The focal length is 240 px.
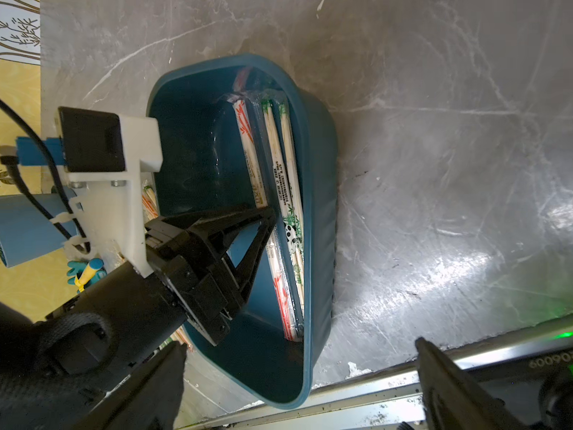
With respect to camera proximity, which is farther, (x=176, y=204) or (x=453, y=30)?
(x=176, y=204)

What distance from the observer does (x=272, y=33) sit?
19.3cm

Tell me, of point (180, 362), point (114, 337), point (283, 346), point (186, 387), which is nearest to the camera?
point (180, 362)

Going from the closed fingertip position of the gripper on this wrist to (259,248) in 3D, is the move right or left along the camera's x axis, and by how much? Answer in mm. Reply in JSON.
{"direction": "left", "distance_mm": 24}

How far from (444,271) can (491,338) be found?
0.051 metres

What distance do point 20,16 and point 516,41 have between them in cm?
70.8

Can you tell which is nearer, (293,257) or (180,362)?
(180,362)

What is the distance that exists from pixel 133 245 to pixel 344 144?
153mm

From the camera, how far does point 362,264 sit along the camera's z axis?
0.198 metres

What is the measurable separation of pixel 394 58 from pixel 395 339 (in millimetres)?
196

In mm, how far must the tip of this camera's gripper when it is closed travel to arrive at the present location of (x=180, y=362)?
46

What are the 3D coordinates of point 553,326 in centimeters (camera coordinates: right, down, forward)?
(15.9, 6.2, 13.9)

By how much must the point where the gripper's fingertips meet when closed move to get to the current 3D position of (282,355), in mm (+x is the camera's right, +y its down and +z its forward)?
(-6, 80, 145)

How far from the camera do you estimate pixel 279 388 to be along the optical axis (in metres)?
0.210

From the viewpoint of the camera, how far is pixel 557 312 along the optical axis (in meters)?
0.138

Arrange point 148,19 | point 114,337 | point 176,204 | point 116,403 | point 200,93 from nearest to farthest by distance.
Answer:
1. point 116,403
2. point 114,337
3. point 200,93
4. point 176,204
5. point 148,19

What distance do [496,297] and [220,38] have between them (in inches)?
11.35

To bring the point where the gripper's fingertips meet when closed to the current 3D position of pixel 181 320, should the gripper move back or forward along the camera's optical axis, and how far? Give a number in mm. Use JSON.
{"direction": "forward", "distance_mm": 64}

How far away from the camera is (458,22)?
132mm

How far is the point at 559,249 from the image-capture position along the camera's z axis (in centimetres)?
13.1

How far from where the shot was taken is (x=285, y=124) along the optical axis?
191mm

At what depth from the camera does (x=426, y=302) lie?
0.581 ft

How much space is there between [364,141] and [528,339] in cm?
15.7

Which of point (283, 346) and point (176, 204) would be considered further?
point (283, 346)

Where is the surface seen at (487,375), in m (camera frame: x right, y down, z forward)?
(0.137, 0.101, 0.160)

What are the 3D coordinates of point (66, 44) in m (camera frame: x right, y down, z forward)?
(-0.340, -0.247, 0.382)

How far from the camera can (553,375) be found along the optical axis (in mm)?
135
